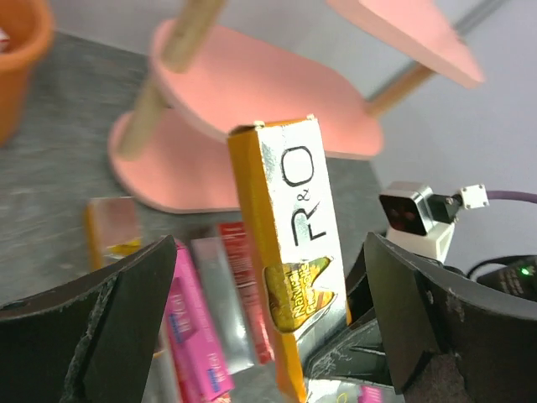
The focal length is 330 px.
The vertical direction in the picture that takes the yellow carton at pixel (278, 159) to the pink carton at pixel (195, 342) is down.
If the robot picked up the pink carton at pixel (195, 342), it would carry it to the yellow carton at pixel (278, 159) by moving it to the right in the frame.
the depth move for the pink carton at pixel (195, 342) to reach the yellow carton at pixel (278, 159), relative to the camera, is closer
